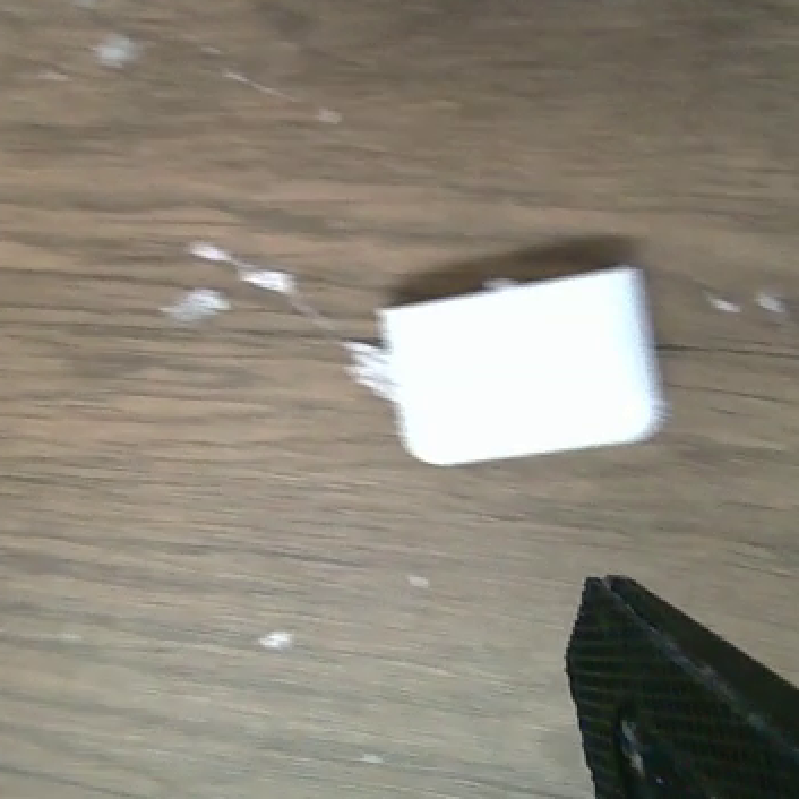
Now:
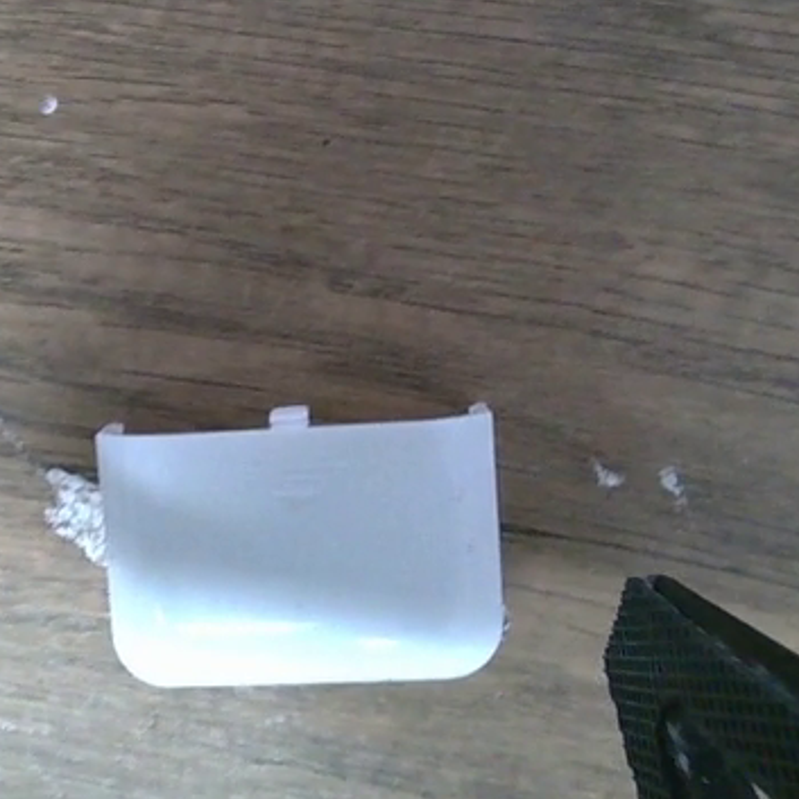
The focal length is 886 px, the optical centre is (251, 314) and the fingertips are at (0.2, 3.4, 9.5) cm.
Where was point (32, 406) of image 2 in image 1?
[336, 304]
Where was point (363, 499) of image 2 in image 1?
[554, 328]
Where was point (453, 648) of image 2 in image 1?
[627, 421]
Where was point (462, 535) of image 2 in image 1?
[623, 349]
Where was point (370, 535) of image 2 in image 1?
[561, 351]
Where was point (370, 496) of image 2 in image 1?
[559, 326]
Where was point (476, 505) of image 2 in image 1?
[631, 327]
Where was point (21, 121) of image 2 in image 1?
[311, 128]
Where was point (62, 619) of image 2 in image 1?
[367, 438]
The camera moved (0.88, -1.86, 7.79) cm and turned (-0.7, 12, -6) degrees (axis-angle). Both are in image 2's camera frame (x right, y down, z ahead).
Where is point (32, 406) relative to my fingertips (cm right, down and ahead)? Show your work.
Match in image 1: (336, 304)
Lens distortion: small
Corrected for the turn = (336, 304) rotated by (0.7, -12, 6) degrees = (151, 292)
Disparity in x = 151 - 32 = 119 px
Pixels from centre = 151 - 251 = -100 px
Depth = (focal length × move right - pixels from centre × move ahead) / disparity = (886 × 0.88 - (-100) × 7.79) / 119 = (779.68 - (-779)) / 119 = 1558.68 / 119 = 13.1 cm
Right of the camera = (x - centre x) × depth / focal length = (32 - 251) × 13.1 / 886 = -3.2 cm
Down from the camera = (y - centre y) × depth / focal length = (406 - 314) × 13.1 / 886 = 1.4 cm
Offset = (right, down, depth) - fingertips = (-3.2, 1.4, 13.1) - (0.2, 3.4, 9.5) = (-3.4, -2.0, 3.6) cm
If I closed now, would that point be between the fingertips? no
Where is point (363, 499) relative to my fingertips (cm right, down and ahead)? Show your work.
Match in image 1: (554, 328)
Lens distortion: small
Corrected for the turn = (554, 328) rotated by (0.7, -12, 6) degrees = (356, 337)
Disparity in y = 337 - 499 = -162 px
Pixels from centre = 337 - 314 = 23 px
Depth = (focal length × move down - pixels from centre × move ahead) / disparity = (886 × (-1.86) - 23 × 7.79) / (-162) = (-1647.96 - 179.17) / (-162) = -1827.13 / (-162) = 11.3 cm
Right of the camera = (x - centre x) × depth / focal length = (363 - 251) × 11.3 / 886 = 1.4 cm
Down from the camera = (y - centre y) × depth / focal length = (499 - 314) × 11.3 / 886 = 2.4 cm
Offset = (right, down, depth) - fingertips = (1.4, 2.4, 11.3) - (0.2, 3.4, 9.5) = (1.2, -1.0, 1.8) cm
If I closed now, would that point be between the fingertips? no
